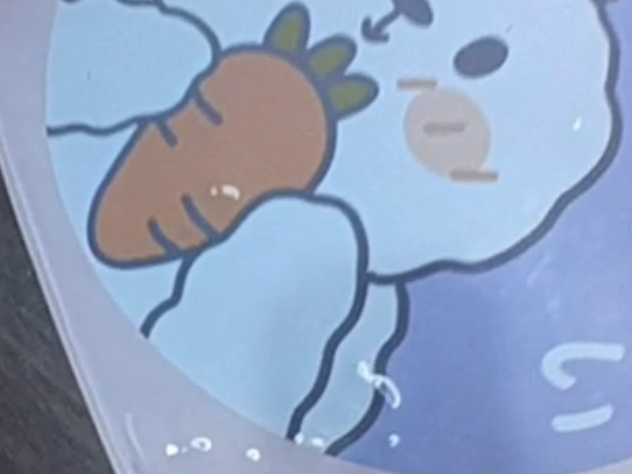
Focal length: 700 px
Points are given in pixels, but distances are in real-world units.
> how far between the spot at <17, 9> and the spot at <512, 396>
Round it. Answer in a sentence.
distance from the spot at <17, 9> to the spot at <512, 396> is roughly 5 inches
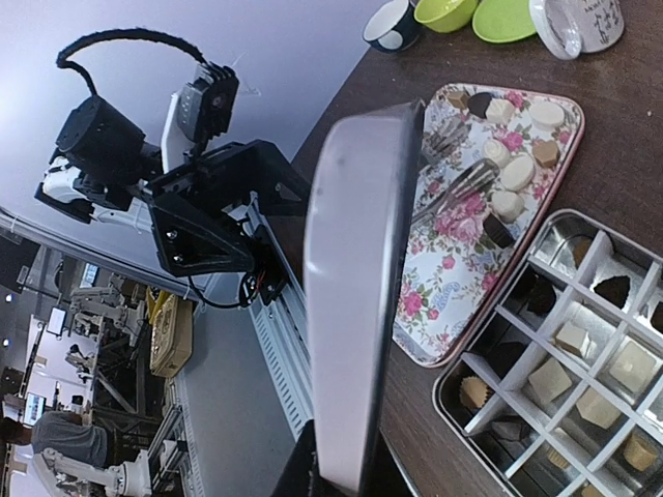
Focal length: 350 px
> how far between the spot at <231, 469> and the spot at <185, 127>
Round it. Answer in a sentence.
distance from the spot at <231, 469> to the spot at <185, 127> is roughly 22 inches
